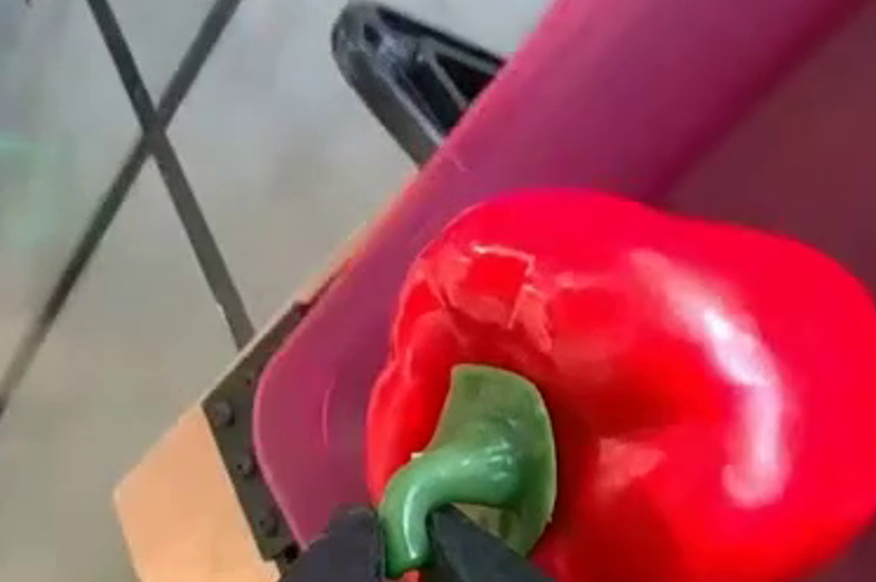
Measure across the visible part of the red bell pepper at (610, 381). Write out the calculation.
Actual span ≈ 7.2 cm
Edges: (408, 272), (867, 520)
Apparent span = √((867 - 408)² + (520 - 272)²) = 522 px
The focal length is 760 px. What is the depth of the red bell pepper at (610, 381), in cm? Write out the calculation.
Distance from the camera = focal length · actual span / apparent span = 760 · 7.2 / 522 = 10.5 cm
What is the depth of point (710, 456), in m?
0.09
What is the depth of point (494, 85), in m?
0.12
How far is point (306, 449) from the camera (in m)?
0.17
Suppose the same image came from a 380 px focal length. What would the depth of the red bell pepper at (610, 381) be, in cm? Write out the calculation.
Distance from the camera = focal length · actual span / apparent span = 380 · 7.2 / 522 = 5.2 cm
